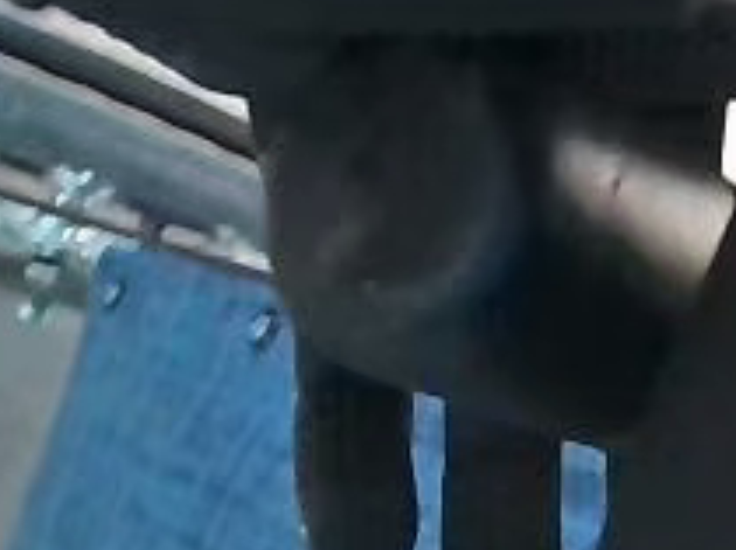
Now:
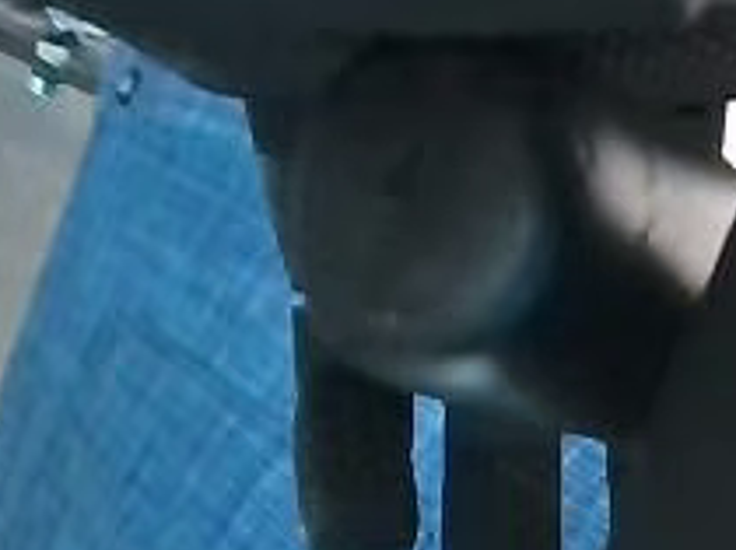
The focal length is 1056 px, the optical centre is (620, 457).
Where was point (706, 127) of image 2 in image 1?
on the gripper
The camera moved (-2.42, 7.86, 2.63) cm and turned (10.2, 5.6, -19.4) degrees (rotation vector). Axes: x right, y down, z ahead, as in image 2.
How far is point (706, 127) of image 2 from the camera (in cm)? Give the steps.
Same point in image 1: it moves with the camera, so can't triangulate
Depth by eye ~ 7.0 cm
